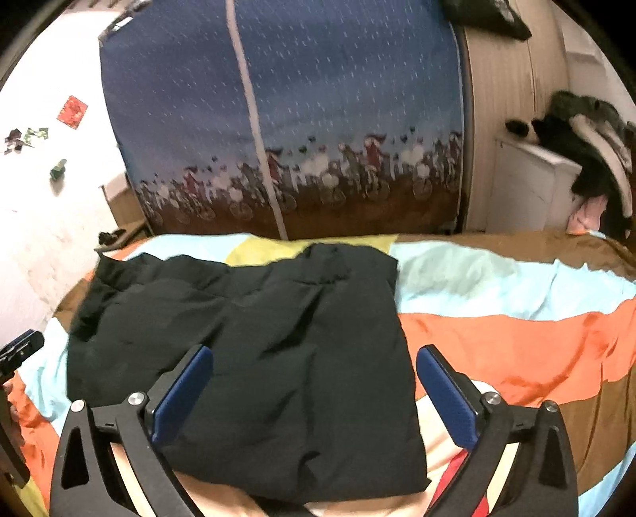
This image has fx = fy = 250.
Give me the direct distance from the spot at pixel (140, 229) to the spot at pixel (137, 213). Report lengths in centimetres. It's about 21.2 cm.
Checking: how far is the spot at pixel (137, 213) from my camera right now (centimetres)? Roughly 114.0 cm from the viewpoint.
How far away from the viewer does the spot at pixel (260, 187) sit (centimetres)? The camera is 87.6 cm from the spot at pixel (260, 187).
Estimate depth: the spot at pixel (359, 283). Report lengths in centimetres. It's 24.8 cm away.
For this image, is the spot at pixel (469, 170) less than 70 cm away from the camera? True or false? False.
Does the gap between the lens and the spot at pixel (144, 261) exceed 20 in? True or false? False.
